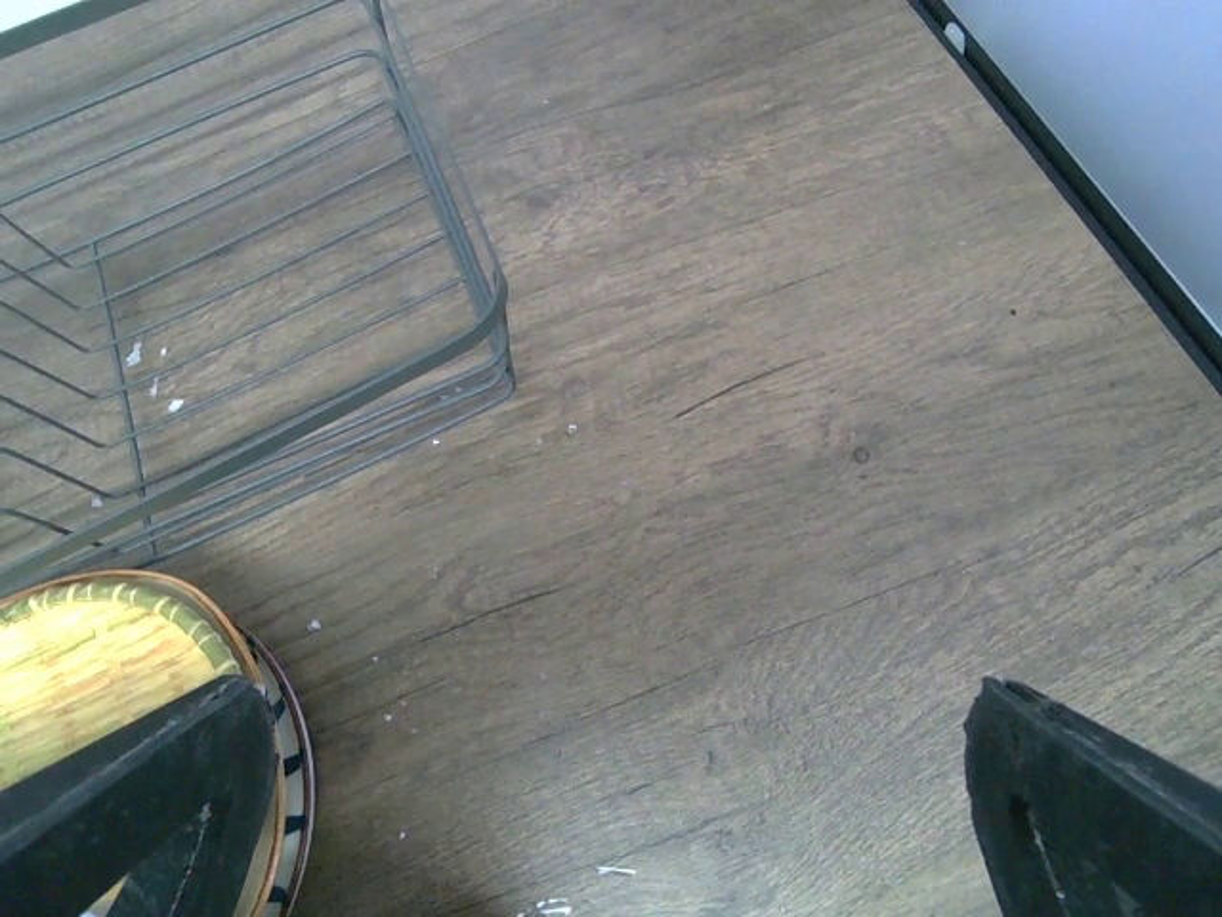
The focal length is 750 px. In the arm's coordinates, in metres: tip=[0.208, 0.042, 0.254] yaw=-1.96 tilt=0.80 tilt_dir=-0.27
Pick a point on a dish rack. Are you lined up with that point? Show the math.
Dish rack: pixel (252, 285)
Going straight down, the gripper lands at: (686, 733)
Gap right in the picture ≈ -0.237 m
Gap up in the picture ≈ 0.239 m
Picture right, in the arm's axes = (cos(yaw), sin(yaw)) = (cos(-1.96), sin(-1.96)) = (-0.379, -0.925)
Picture up, in the arm's axes = (-sin(yaw), cos(yaw)) = (0.925, -0.379)
Move = gap right · picture right + gap up · picture up = -0.237 · (-0.379, -0.925) + 0.239 · (0.925, -0.379) = (0.311, 0.129) m
Target = tip + move = (0.208, 0.042) + (0.311, 0.129) = (0.519, 0.171) m
Distance to move = √(0.311² + 0.129²) = 0.337 m
Lined up (within 0.02 m)? 0.337 ≥ 0.02, so no
